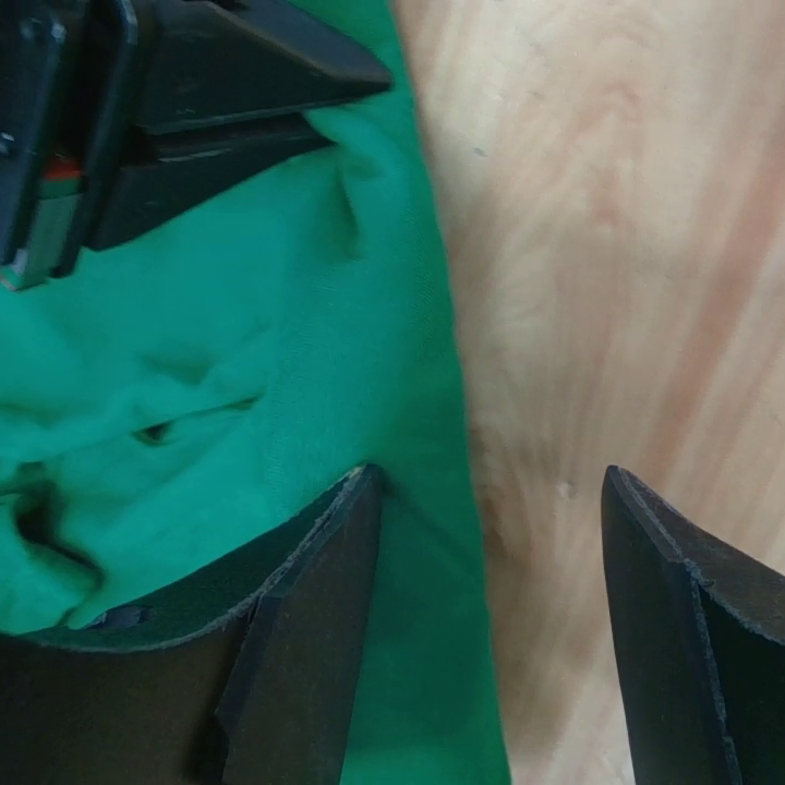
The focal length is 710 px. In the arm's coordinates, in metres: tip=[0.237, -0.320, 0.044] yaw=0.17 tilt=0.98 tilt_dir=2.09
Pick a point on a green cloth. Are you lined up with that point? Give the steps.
Green cloth: at (250, 330)
Spot straight below the gripper: (553, 477)
Offset right in the image ~ -0.094 m
Offset up in the image ~ 0.039 m
Image right, in the arm's axes = (cos(yaw), sin(yaw)) = (cos(0.17), sin(0.17)) = (0.986, 0.169)
Image up, in the arm's axes = (-sin(yaw), cos(yaw)) = (-0.169, 0.986)
Move = offset right * image right + offset up * image up = -0.094 * (0.986, 0.169) + 0.039 * (-0.169, 0.986) = (-0.099, 0.023) m
Goal = tip + move = (0.237, -0.320) + (-0.099, 0.023) = (0.138, -0.297) m
Distance to move = sqrt((-0.099)**2 + 0.023**2) = 0.102 m
Lined up (within 0.02 m)? 0.102 >= 0.02, so no
